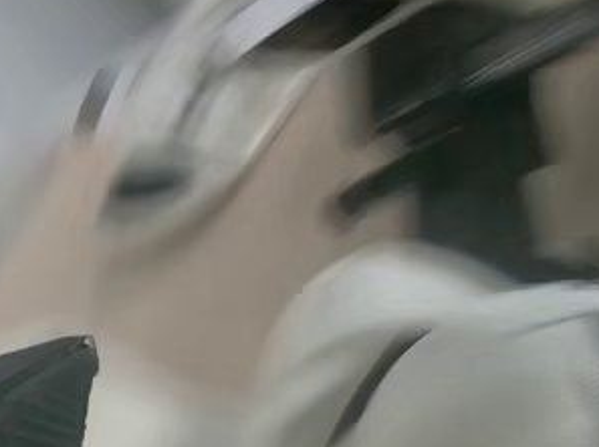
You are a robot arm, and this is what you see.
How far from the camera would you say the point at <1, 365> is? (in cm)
The depth is 8.3cm.
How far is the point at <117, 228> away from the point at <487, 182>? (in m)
0.262m or so.
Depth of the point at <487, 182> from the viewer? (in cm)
The depth is 21.2cm.
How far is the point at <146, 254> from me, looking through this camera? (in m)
Close to 0.468m.
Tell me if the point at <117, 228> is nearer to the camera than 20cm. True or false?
false
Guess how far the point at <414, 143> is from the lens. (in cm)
I'd estimate 22.6cm.
